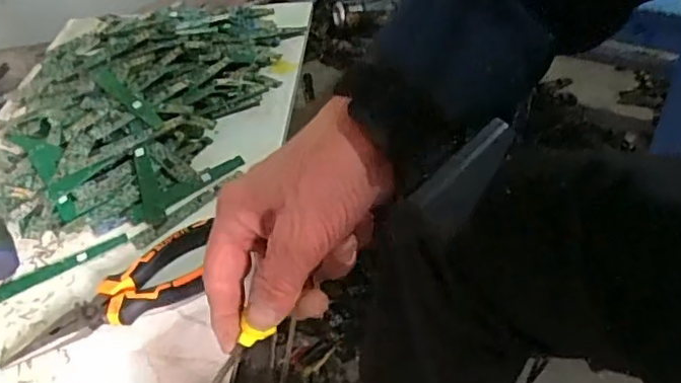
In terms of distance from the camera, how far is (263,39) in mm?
609

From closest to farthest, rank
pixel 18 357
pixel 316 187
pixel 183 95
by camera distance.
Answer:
pixel 316 187
pixel 18 357
pixel 183 95

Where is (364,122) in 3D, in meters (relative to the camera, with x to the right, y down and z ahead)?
(0.012, -0.034, 0.290)

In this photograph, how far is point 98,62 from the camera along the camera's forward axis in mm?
551

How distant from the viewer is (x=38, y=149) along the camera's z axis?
1.698 ft

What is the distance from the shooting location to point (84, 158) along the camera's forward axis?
49.3 centimetres

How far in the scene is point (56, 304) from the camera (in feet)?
1.39

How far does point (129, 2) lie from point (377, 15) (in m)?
0.53

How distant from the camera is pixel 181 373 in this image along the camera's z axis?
375 mm

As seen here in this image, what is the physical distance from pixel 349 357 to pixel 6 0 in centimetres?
91.9

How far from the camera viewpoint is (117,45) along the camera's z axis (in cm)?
55.9

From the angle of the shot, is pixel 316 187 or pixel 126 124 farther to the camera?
pixel 126 124

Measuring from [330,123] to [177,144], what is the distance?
25.5cm

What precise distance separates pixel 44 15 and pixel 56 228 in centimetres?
90.9

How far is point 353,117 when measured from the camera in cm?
28.8

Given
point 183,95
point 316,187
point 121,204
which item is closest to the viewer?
point 316,187

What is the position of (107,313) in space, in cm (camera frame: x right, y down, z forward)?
(-15.0, 7.8, 39.8)

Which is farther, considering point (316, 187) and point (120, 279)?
point (120, 279)

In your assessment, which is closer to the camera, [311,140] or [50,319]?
[311,140]

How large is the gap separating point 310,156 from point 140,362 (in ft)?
0.62

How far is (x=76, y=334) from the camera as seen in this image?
0.40 metres

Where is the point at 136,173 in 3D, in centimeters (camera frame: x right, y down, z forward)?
(-16.3, -1.5, 48.8)

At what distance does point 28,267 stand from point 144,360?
0.14 meters
